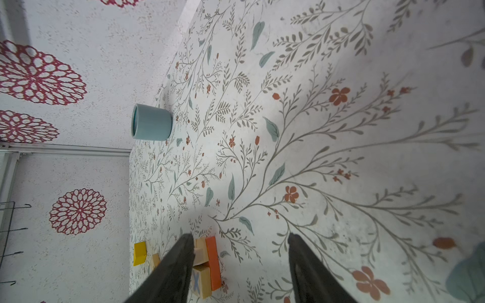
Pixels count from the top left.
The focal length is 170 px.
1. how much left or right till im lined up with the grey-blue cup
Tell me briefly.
Approximately 19.7 centimetres left.
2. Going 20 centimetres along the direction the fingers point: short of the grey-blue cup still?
Yes.
